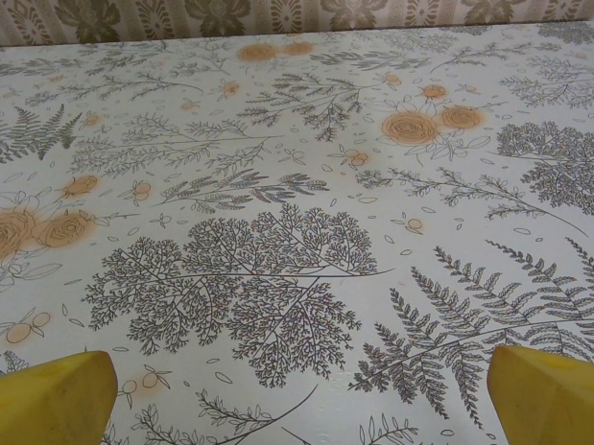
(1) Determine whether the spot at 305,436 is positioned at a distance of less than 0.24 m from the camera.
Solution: yes
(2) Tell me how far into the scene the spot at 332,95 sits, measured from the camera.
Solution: about 0.311 m
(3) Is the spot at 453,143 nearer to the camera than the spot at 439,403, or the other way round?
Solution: the spot at 439,403
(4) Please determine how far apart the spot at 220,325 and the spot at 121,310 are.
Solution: about 0.053 m
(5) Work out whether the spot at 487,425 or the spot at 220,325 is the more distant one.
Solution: the spot at 220,325
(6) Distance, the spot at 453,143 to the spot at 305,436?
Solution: about 0.210 m
